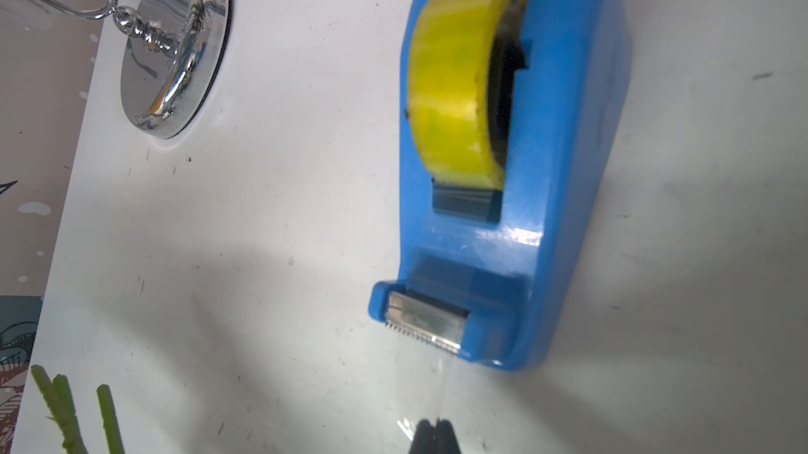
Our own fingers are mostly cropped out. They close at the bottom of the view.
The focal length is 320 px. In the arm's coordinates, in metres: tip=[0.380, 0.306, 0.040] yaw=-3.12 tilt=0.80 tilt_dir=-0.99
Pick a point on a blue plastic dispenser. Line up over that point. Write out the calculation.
Blue plastic dispenser: at (549, 217)
Where the gripper would land: (474, 412)
Gap right in the picture ≈ 0.036 m
Gap up in the picture ≈ 0.055 m
Picture right, in the arm's axes = (cos(yaw), sin(yaw)) = (cos(-3.12), sin(-3.12)) = (-1.000, -0.022)
Picture up, in the arm's axes = (-sin(yaw), cos(yaw)) = (0.022, -1.000)
Move = gap right × picture right + gap up × picture up = 0.036 × (-1.000, -0.022) + 0.055 × (0.022, -1.000) = (-0.035, -0.056) m
New position = tip + move = (0.380, 0.306) + (-0.035, -0.056) = (0.345, 0.250) m
Distance to move = √((-0.035)² + (-0.056)²) = 0.066 m
Already lined up (within 0.02 m)? 0.066 ≥ 0.02, so no
